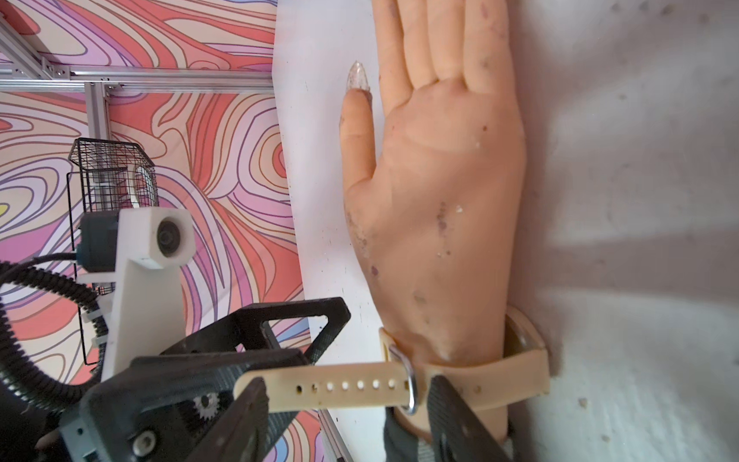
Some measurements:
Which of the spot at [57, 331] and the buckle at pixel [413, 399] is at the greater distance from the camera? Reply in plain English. I'd go with the spot at [57, 331].
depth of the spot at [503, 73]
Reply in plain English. Depth: 9.5 cm.
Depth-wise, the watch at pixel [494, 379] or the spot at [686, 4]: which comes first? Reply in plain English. Pretty sure it's the spot at [686, 4].
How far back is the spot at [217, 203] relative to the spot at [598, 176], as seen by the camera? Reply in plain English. 56.8 cm farther.
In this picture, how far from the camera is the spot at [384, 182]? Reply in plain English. The camera is 12.6 cm from the spot at [384, 182].
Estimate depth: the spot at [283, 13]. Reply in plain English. Maybe 46.2 cm.
